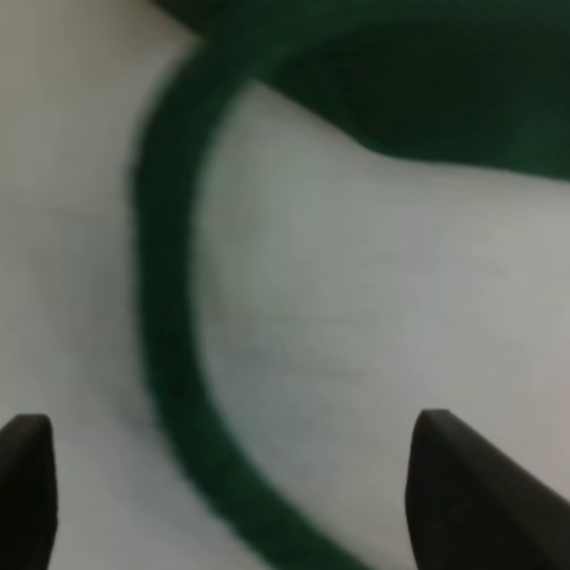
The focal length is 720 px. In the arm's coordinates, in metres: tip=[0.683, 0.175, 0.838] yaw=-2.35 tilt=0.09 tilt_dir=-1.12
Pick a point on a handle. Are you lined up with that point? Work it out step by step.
Handle: at (171, 298)
Where the gripper would land: (210, 277)
Gap right in the picture ~ -0.013 m
Gap up in the picture ~ -0.007 m
Picture right, in the arm's axes = (cos(yaw), sin(yaw)) = (cos(-2.35), sin(-2.35)) = (-0.703, -0.711)
Picture up, in the arm's axes = (-sin(yaw), cos(yaw)) = (0.711, -0.703)
Move = gap right * picture right + gap up * picture up = -0.013 * (-0.703, -0.711) + (-0.007) * (0.711, -0.703) = (0.004, 0.014) m
Target = tip + move = (0.683, 0.175) + (0.004, 0.014) = (0.687, 0.189) m
Distance to move = sqrt(0.004**2 + 0.014**2) = 0.015 m
Lined up (within 0.02 m)? 0.015 < 0.02, so yes
